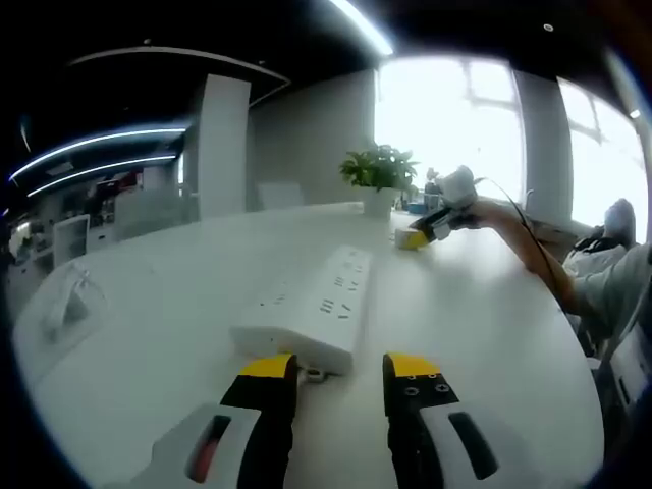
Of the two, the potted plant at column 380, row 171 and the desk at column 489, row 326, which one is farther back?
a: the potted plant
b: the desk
a
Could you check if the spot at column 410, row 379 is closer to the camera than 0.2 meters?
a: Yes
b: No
a
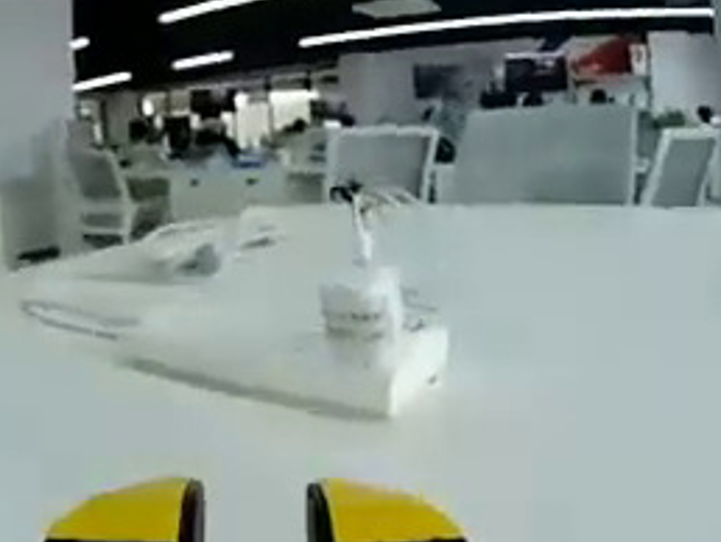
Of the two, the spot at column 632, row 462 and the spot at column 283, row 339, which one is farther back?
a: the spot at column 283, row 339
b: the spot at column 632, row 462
a
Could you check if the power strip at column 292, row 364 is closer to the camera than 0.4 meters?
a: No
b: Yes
b
